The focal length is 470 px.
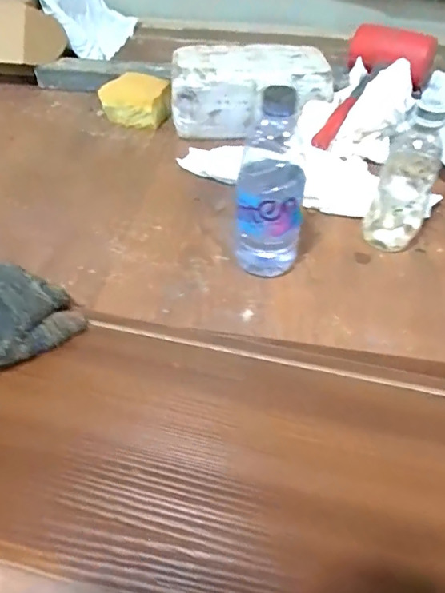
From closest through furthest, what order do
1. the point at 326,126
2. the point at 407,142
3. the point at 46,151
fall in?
1. the point at 407,142
2. the point at 326,126
3. the point at 46,151

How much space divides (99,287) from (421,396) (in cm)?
34.2

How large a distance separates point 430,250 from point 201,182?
31.0 cm

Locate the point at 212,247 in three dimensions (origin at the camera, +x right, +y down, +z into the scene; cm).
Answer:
(-1.2, -5.8, 55.3)

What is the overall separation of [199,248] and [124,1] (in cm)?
79.1

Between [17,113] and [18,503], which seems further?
[17,113]

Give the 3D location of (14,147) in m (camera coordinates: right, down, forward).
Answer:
(-0.322, -0.230, 0.721)

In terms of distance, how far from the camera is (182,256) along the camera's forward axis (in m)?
0.543

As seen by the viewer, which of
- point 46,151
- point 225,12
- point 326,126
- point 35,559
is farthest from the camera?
point 225,12

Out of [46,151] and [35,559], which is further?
[46,151]

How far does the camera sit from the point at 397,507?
32.7 cm

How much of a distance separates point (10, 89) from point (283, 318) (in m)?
0.734

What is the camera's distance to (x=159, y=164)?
0.686 metres

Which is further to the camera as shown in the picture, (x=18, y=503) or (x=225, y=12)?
(x=225, y=12)

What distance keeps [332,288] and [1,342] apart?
1.089ft

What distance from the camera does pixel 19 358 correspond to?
40.2 cm

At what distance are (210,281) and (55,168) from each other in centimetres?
33.7

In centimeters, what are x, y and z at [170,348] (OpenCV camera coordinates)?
(-4.7, 4.7, 42.1)

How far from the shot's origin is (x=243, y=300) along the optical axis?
494 mm

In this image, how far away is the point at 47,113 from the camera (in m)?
0.804

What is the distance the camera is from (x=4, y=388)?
39.2cm

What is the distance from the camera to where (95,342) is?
1.393 ft

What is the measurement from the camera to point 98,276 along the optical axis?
1.741 ft
